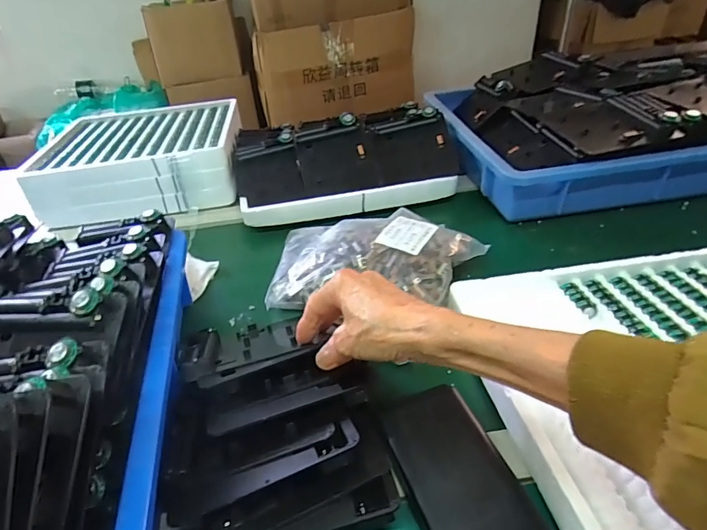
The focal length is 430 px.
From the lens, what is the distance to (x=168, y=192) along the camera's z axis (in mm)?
668

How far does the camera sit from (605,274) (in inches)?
19.16

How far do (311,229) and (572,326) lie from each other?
1.074 ft

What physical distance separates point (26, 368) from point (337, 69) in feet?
5.85

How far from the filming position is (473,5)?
1891 mm

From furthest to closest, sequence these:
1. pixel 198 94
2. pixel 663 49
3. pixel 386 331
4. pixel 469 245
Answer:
pixel 663 49, pixel 198 94, pixel 469 245, pixel 386 331

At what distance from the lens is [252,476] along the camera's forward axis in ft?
0.93

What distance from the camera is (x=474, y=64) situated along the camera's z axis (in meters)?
2.04

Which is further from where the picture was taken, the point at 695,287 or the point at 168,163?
the point at 168,163

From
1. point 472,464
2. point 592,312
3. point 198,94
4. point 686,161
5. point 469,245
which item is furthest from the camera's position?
point 198,94

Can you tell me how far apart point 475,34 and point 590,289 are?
1850 millimetres

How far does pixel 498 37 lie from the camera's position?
198.3 centimetres

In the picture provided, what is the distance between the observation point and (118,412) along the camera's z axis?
0.999 ft

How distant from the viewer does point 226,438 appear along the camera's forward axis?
318 millimetres

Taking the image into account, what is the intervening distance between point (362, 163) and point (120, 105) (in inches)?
71.12

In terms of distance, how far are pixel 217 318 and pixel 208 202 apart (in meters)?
0.26

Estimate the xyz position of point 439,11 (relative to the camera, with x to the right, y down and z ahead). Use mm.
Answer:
(364, -1095, 1910)

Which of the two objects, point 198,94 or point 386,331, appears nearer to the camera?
point 386,331

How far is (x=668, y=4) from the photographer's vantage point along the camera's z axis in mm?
1846

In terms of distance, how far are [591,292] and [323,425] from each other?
31.2cm

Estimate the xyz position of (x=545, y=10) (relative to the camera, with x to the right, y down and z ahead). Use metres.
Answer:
(0.888, -1.188, 2.111)

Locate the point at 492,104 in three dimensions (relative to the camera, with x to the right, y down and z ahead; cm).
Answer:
(24.0, -28.1, 78.4)

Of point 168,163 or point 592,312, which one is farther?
point 168,163
